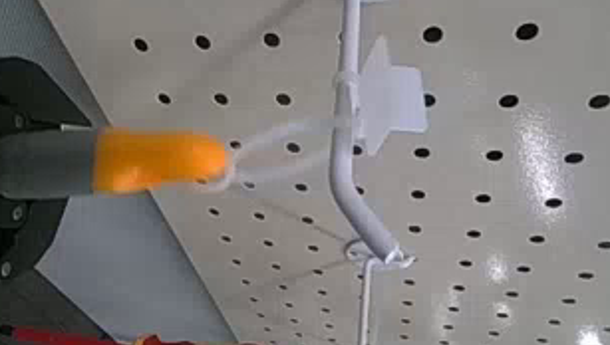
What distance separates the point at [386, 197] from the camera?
22.0 cm
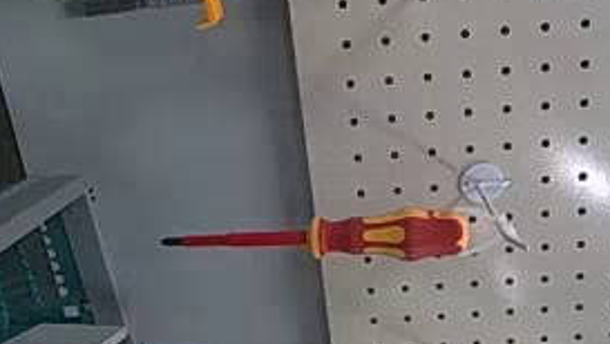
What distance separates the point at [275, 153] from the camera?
41.8 cm
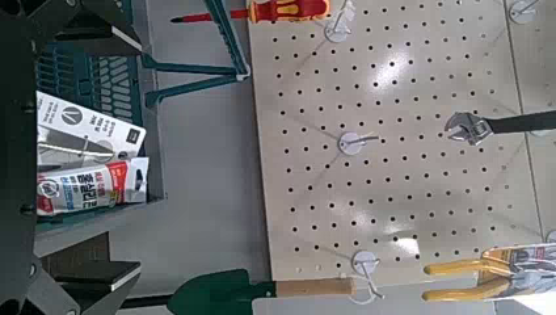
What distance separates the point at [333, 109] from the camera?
42.9 cm
